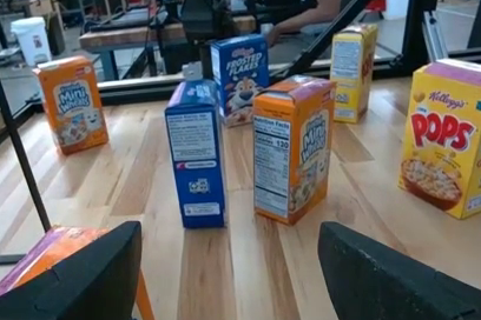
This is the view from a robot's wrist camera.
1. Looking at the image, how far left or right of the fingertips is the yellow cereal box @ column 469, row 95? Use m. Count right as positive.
0.202
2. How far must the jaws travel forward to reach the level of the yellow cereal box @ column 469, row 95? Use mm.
207
